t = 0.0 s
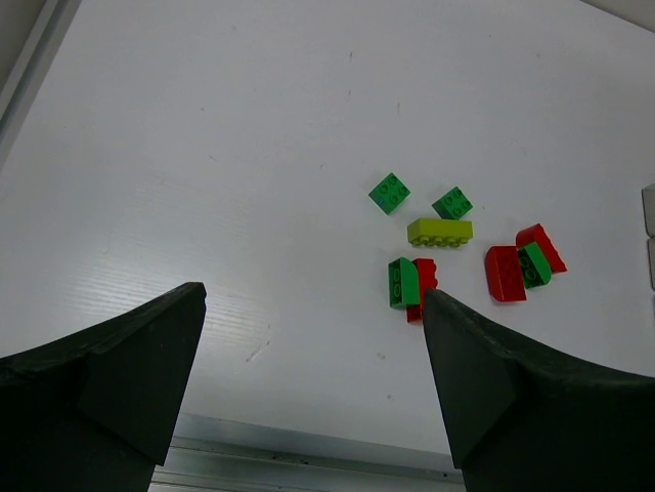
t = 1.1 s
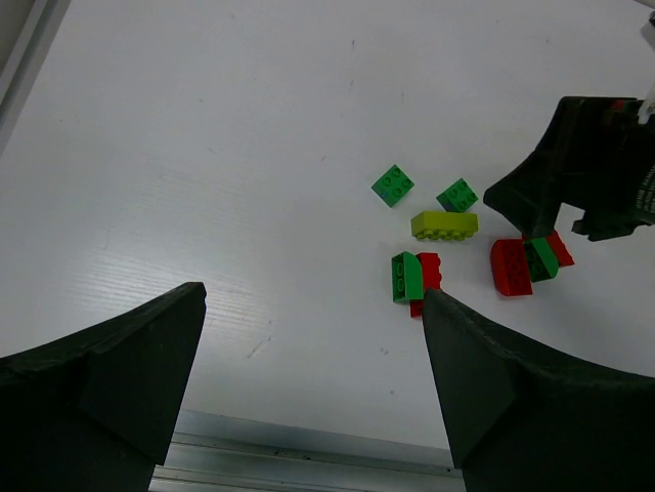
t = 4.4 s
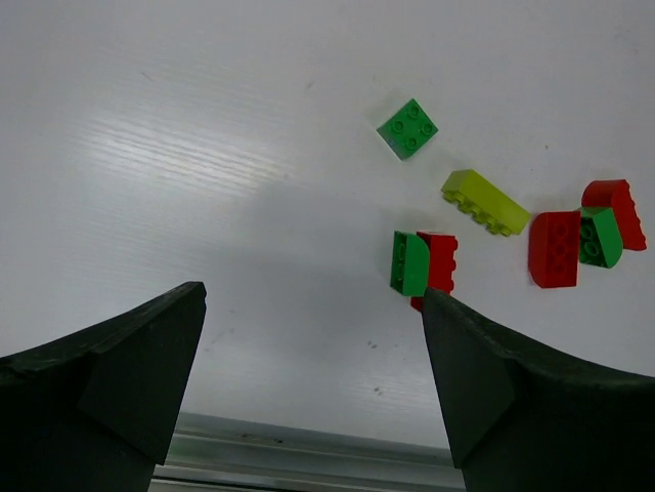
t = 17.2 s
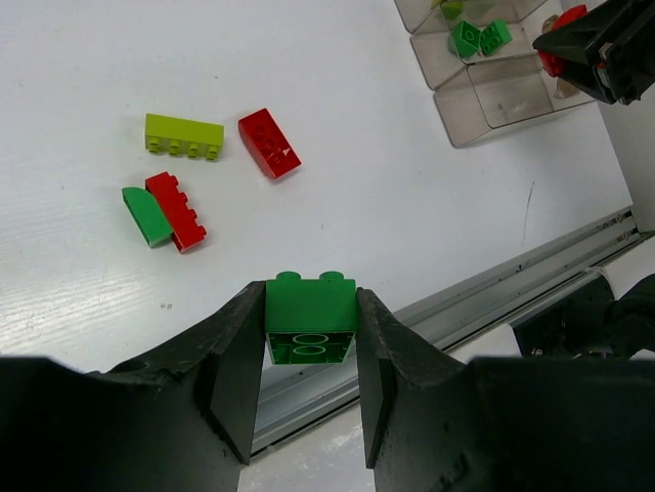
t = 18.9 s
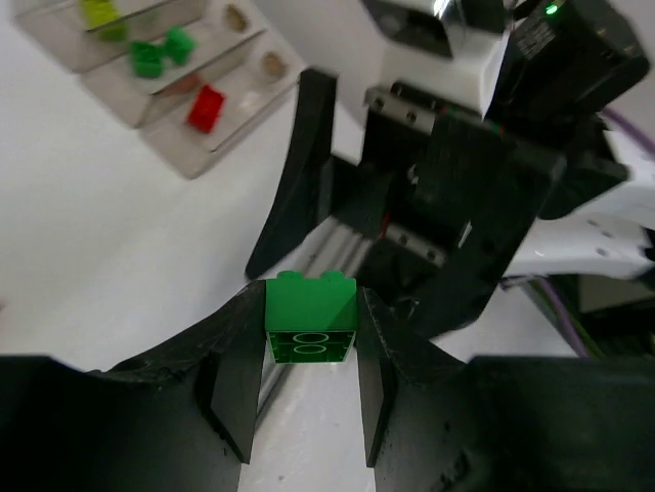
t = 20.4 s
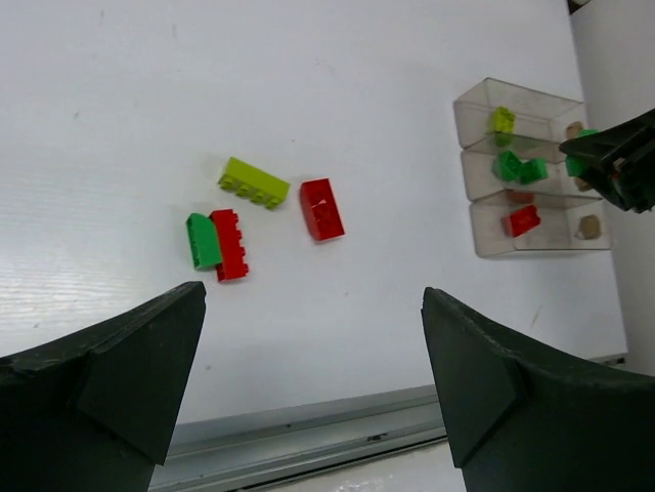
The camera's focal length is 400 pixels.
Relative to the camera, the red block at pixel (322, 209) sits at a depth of 42.6 centimetres.
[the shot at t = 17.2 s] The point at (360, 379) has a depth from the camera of 11.8 centimetres.
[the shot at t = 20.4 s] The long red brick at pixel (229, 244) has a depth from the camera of 35.9 centimetres.
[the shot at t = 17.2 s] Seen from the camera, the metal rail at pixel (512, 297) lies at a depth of 51.2 centimetres.
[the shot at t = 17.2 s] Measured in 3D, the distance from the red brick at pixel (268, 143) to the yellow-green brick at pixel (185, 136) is 7.7 centimetres.
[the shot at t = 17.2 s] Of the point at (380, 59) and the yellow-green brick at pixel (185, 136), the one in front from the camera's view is the yellow-green brick at pixel (185, 136).
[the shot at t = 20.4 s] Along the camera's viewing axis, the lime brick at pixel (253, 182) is 38.1 centimetres out.
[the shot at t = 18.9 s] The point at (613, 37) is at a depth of 20.2 centimetres.
